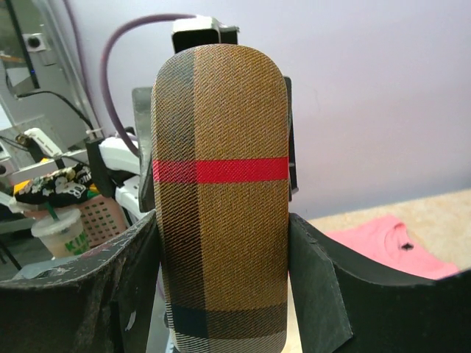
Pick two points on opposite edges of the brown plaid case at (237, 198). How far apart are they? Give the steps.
True size ≈ 5.7 cm
Endpoints: (155, 199), (287, 198)
Size in pixels = √((287 − 155)² + (199 − 198)²) = 132 px
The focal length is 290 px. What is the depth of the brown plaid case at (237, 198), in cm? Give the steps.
Distance from the camera = focal length × true size / size in pixels = 290 × 5.7 / 132 = 12.5 cm
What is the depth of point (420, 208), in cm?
73.3
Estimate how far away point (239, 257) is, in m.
0.124
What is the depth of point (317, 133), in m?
0.759
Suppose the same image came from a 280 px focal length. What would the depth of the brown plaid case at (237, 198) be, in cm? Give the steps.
Distance from the camera = focal length × true size / size in pixels = 280 × 5.7 / 132 = 12.1 cm
